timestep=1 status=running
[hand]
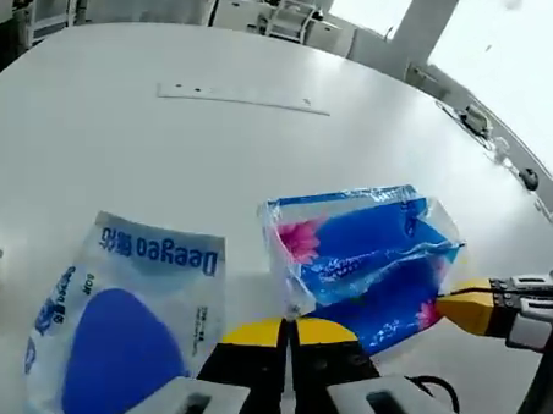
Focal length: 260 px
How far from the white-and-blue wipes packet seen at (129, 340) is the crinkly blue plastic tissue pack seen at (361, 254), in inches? 5.8in.
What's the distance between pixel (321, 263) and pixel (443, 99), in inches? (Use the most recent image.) 105.4in.
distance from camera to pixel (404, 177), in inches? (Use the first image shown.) 14.5in.
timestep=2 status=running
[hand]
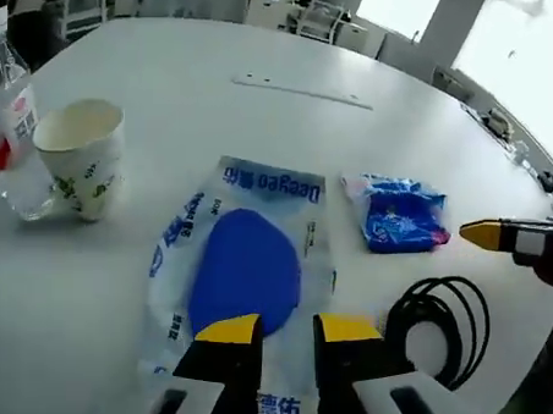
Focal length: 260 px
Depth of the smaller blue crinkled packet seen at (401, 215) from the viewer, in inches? 10.5in.
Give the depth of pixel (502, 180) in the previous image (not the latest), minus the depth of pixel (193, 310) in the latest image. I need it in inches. 20.6in.
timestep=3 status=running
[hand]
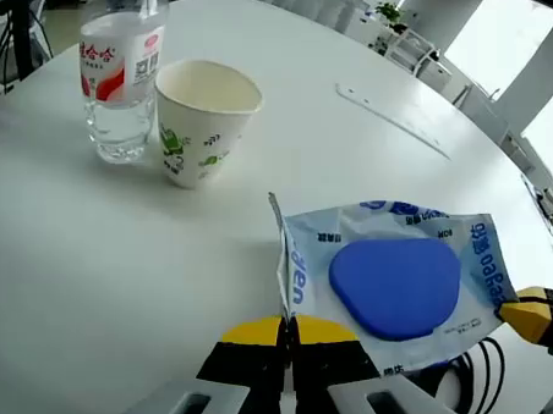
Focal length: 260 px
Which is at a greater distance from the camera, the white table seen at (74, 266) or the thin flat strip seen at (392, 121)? The thin flat strip.
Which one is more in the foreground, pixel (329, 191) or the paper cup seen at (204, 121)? The paper cup seen at (204, 121).
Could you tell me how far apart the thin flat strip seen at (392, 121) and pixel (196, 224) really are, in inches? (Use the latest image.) 16.0in.
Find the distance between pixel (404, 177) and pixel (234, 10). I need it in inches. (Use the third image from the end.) 122.0in.
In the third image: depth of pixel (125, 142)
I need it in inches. 6.6in.
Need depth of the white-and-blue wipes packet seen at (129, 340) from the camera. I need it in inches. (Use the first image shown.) 4.7in.
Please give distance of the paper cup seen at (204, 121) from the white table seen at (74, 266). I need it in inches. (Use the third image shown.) 5.1in.
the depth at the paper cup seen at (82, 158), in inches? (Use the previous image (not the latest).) 5.0in.
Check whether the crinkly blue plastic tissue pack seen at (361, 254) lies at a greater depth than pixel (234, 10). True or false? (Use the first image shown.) False.
